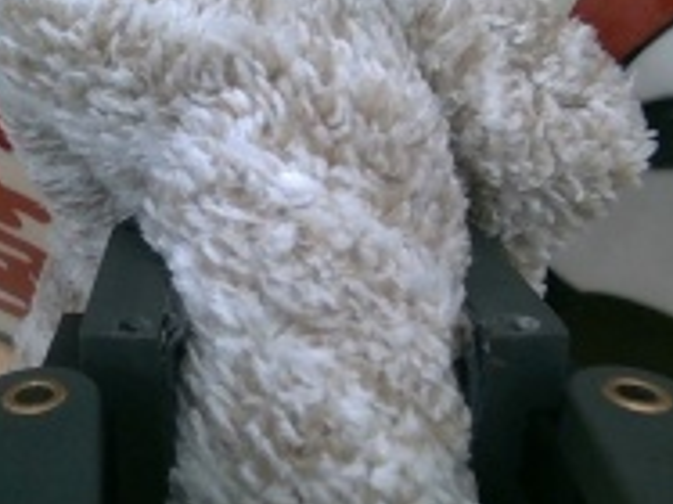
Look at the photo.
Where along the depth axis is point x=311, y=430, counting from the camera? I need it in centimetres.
7.4

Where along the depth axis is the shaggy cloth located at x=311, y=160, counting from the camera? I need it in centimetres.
8.1

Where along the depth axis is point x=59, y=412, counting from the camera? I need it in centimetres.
6.6

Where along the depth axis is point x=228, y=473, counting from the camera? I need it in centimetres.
7.4

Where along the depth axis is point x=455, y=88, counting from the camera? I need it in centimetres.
8.8

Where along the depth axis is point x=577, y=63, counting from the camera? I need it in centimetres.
8.4

